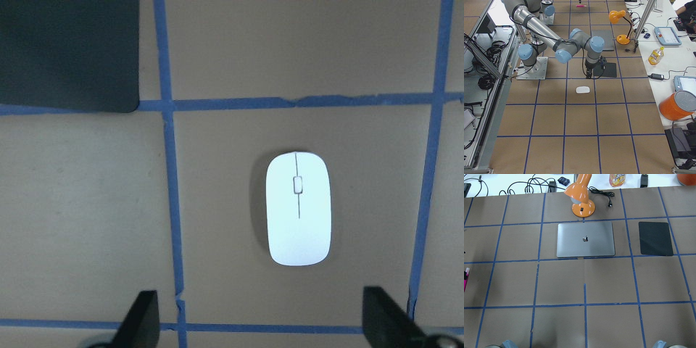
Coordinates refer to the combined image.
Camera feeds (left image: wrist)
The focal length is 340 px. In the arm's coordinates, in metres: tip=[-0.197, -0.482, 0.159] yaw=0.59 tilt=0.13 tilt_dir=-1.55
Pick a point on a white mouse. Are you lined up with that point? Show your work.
White mouse: pixel (297, 208)
Spot straight below the gripper: (259, 199)
Offset right in the image ~ 0.036 m
Offset up in the image ~ -0.006 m
Image right, in the arm's axes = (cos(yaw), sin(yaw)) = (cos(0.59), sin(0.59)) = (0.831, 0.556)
Image up, in the arm's axes = (-sin(yaw), cos(yaw)) = (-0.556, 0.831)
Move = offset right * image right + offset up * image up = 0.036 * (0.831, 0.556) + (-0.006) * (-0.556, 0.831) = (0.033, 0.015) m
New position = tip + move = (-0.197, -0.482) + (0.033, 0.015) = (-0.164, -0.467) m
Distance to move = sqrt(0.033**2 + 0.015**2) = 0.036 m
Lined up (within 0.02 m)? 0.036 >= 0.02, so no
